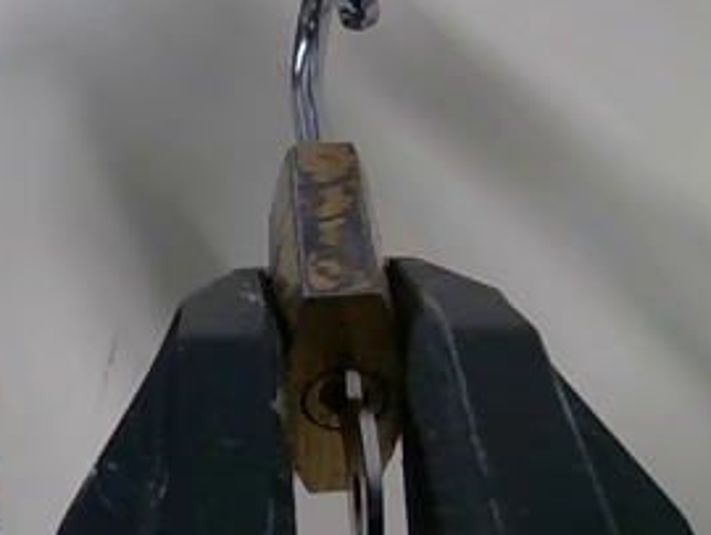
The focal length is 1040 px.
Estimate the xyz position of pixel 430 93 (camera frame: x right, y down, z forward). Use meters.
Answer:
(0.016, -0.037, 0.223)

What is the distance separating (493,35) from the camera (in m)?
0.221

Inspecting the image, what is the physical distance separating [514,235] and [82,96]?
15.2cm

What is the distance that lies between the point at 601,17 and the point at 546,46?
1.2 cm

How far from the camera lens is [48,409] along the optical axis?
0.794 ft

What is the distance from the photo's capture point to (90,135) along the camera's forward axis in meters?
0.283

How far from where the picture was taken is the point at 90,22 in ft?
1.019

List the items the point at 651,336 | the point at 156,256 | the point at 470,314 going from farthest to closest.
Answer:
the point at 156,256 → the point at 651,336 → the point at 470,314

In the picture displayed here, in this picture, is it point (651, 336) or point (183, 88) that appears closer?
point (651, 336)

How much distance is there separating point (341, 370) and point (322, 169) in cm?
2.3

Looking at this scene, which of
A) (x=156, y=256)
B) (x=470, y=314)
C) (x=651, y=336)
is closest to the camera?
(x=470, y=314)

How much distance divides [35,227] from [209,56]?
0.221 feet

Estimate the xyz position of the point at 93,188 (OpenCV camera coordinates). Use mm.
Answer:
(-70, -21, 272)

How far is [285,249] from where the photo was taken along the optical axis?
0.328ft

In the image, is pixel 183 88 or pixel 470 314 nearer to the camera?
pixel 470 314

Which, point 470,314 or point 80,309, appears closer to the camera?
point 470,314

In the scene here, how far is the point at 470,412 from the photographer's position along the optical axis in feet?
0.239

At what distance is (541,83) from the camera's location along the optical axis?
8.25 inches

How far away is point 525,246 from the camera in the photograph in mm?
195

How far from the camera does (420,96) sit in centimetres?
22.4

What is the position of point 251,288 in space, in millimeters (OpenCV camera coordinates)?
(-9, 2, 89)

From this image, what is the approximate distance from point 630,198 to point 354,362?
0.358ft
